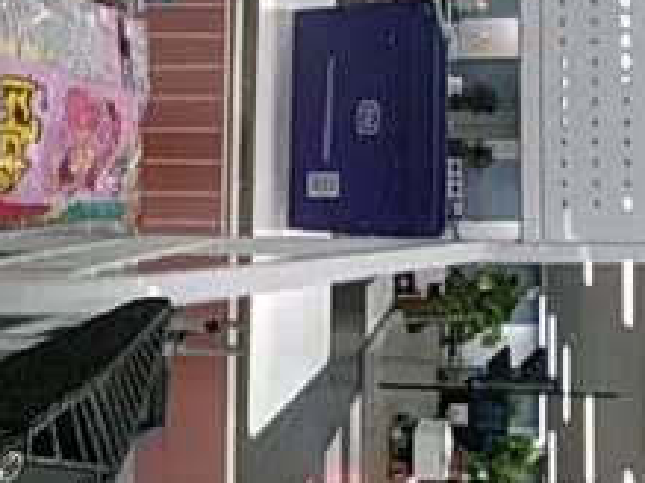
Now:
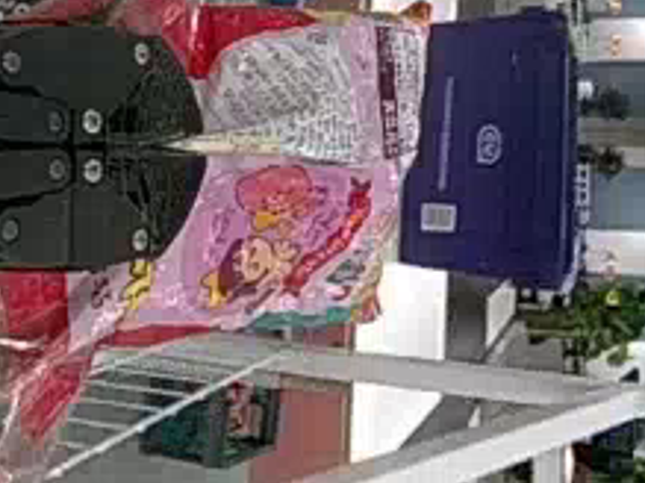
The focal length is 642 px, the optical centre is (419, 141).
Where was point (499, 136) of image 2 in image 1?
[377, 110]
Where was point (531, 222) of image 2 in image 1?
[408, 185]
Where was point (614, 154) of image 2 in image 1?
[484, 148]
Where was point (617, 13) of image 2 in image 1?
[483, 12]
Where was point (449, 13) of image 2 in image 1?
[329, 2]
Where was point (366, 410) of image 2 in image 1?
[262, 362]
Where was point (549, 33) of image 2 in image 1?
[420, 18]
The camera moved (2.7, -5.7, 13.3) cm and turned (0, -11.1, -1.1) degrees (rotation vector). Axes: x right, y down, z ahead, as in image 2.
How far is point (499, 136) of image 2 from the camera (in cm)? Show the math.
Match in image 1: (377, 110)
Lens distortion: small
Without the rotation = (377, 110) rotated by (0, 11.1, 1.1) degrees = (502, 110)
Disparity in y = 110 − 136 = -26 px
Pixels from centre = 110 − 141 = -31 px
Depth = (focal length × move down − pixels from centre × move ahead) ÷ disparity = (642 × (-5.7) − (-31) × 13.3) ÷ (-26) = (-3659.4 − (-412.3)) ÷ (-26) = -3247.1 ÷ (-26) = 124.9 cm
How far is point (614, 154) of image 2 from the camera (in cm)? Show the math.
Match in image 1: (484, 148)
Lens distortion: small
Without the rotation = (484, 148) rotated by (0, 11.1, 1.1) degrees = (614, 151)
Disparity in y = 151 − 154 = -3 px, too small to triangulate
Estimated depth ≈ 943.6 cm
